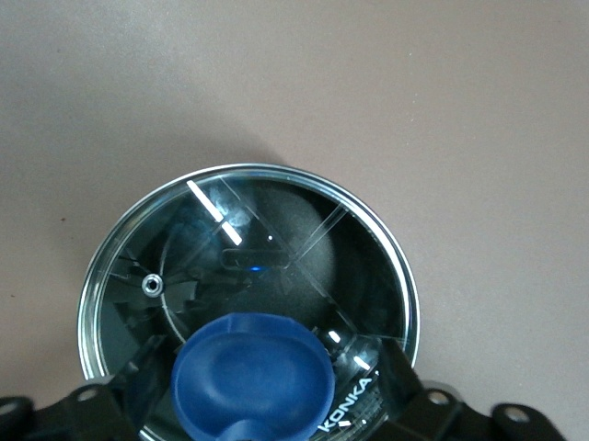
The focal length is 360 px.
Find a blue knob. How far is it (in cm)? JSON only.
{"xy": [253, 377], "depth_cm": 13.8}
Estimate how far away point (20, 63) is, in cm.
23.1
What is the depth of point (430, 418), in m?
0.096
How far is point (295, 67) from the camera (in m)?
0.247
